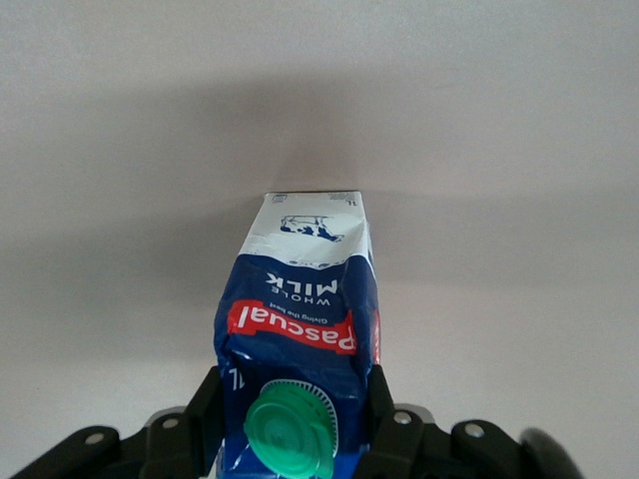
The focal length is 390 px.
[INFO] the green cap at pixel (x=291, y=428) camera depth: 13 cm
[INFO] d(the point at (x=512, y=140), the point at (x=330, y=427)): 24 cm
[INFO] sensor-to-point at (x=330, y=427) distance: 13 cm
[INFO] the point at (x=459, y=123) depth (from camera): 27 cm
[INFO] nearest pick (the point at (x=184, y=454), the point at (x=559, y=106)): the point at (x=184, y=454)
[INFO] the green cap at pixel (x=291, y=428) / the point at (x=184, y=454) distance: 5 cm
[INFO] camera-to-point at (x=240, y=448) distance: 14 cm
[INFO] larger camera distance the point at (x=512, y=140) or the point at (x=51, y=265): the point at (x=51, y=265)
